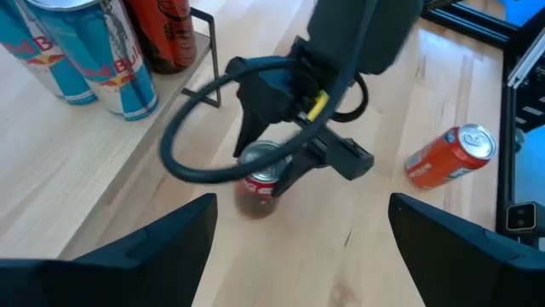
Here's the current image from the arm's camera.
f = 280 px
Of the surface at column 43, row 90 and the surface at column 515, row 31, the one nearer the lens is the surface at column 43, row 90.
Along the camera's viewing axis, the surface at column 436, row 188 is 465mm out.
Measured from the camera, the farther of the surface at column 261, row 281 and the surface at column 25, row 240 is the surface at column 261, row 281.
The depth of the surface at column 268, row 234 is 399mm.
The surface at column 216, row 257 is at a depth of 377mm.
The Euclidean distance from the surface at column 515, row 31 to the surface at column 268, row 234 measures 715mm.
